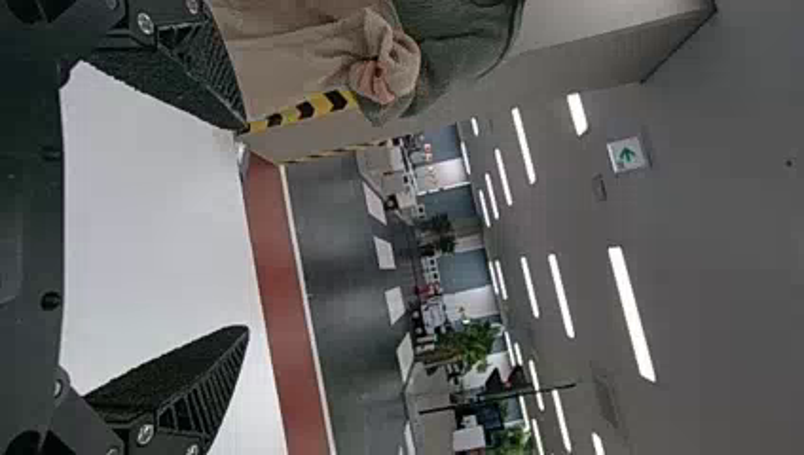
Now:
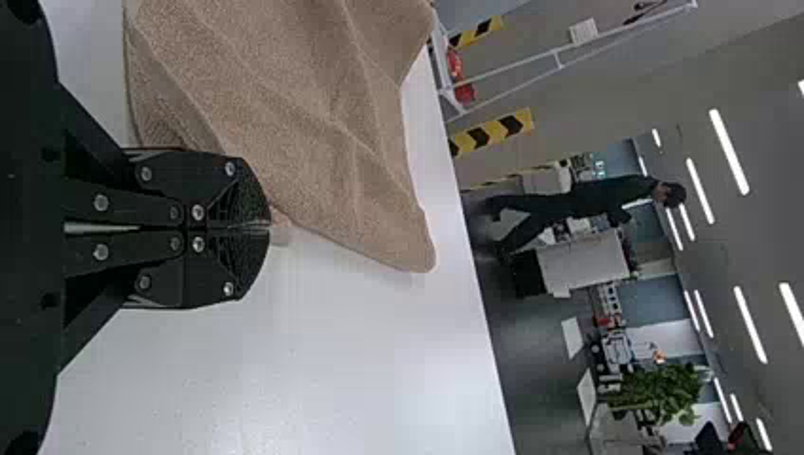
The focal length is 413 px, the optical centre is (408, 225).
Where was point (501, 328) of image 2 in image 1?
[325, 300]
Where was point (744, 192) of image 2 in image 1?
[532, 182]
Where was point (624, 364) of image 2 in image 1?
[438, 327]
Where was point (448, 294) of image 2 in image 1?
[209, 272]
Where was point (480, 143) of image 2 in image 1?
[305, 114]
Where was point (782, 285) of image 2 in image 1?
[550, 256]
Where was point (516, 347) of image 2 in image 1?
[341, 315]
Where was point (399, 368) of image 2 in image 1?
[122, 354]
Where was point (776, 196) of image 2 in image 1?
[551, 185]
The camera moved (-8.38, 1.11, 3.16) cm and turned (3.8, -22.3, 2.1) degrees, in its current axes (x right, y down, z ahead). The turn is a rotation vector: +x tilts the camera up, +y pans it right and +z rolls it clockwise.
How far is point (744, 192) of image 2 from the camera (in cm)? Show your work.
Same point in image 1: (532, 182)
Lens distortion: small
With the camera's turn undone = (532, 182) rotated by (-3.8, 22.3, -2.1) degrees = (739, 194)
Parallax in x = 739 - 744 = -5 px, too small to triangulate
Depth: about 519.0 cm
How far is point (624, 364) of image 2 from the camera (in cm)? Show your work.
Same point in image 1: (438, 327)
Lens distortion: small
With the camera's turn undone = (438, 327) rotated by (-3.8, 22.3, -2.1) degrees = (621, 366)
Parallax in x = 621 - 624 = -3 px, too small to triangulate
Depth: about 826.4 cm
